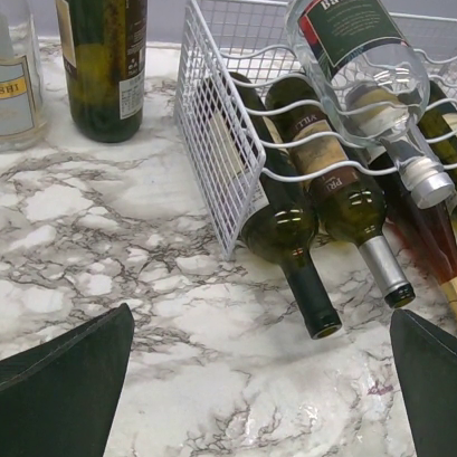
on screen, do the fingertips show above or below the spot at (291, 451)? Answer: Above
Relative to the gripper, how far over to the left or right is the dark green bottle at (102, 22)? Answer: Left 14.2 centimeters
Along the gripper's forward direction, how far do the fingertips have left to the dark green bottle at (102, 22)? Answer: About 30.4 centimeters
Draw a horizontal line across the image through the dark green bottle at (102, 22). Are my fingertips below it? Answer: Yes
